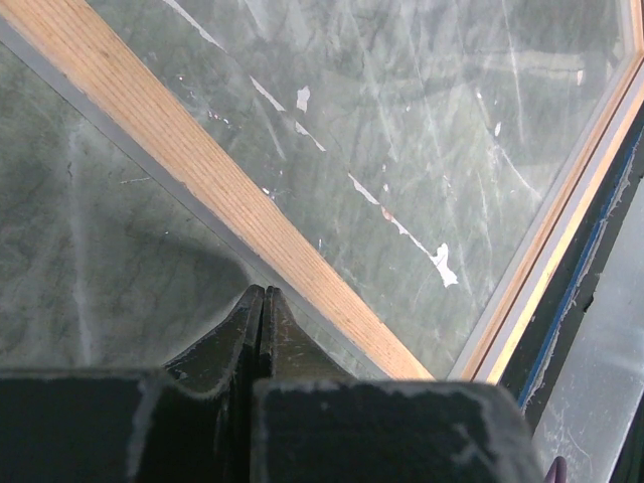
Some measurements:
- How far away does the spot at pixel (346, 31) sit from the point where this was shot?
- 16.4 cm
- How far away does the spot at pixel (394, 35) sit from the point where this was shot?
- 18.2 cm
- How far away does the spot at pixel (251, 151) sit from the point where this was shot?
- 14.6 cm
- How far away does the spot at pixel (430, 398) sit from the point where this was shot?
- 3.4 cm
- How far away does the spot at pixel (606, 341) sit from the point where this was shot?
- 49.6 cm
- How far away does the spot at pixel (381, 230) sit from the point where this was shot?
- 20.3 cm
